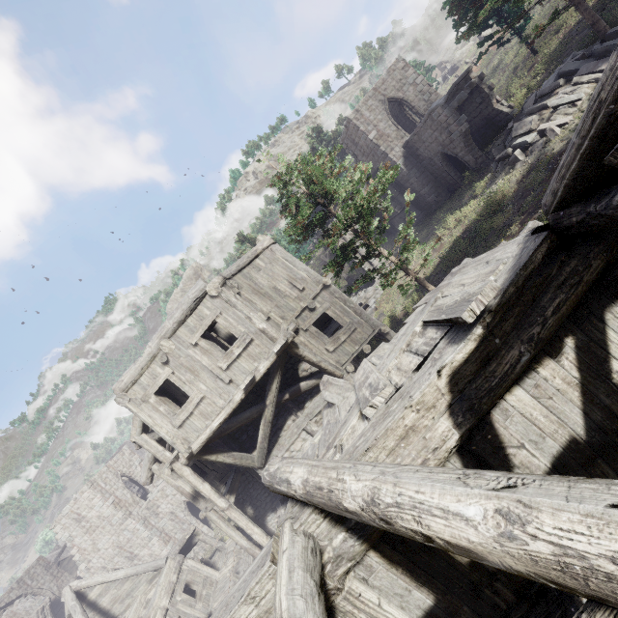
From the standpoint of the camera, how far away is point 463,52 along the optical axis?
5766 cm

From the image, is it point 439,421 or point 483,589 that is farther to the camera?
point 483,589

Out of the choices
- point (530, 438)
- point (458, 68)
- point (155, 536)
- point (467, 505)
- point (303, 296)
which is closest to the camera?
point (467, 505)

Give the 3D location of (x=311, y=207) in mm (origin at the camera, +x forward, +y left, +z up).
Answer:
(14258, -111, 4701)

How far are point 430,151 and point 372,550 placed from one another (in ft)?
78.9

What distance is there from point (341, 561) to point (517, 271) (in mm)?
3636

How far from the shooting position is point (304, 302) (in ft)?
38.1

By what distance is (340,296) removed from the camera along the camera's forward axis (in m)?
11.7

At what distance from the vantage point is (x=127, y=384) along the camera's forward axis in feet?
31.1

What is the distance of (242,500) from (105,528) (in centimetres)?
1517

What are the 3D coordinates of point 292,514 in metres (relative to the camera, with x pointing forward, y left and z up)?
(3.60, 0.20, -2.39)

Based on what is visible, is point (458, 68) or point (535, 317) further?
point (458, 68)

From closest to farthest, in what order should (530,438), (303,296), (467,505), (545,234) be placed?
(467,505)
(545,234)
(530,438)
(303,296)

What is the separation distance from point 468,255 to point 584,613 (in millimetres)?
15643

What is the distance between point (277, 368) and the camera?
9.84m

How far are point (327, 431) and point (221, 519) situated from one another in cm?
1348

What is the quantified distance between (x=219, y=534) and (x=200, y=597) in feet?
29.2

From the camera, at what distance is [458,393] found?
11.2ft

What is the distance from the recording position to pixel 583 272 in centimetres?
333

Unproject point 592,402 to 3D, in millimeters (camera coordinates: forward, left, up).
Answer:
(3666, -3362, -1106)

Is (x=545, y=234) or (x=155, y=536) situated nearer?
(x=545, y=234)

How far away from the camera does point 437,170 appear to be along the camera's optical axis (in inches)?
896

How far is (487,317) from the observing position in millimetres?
3340
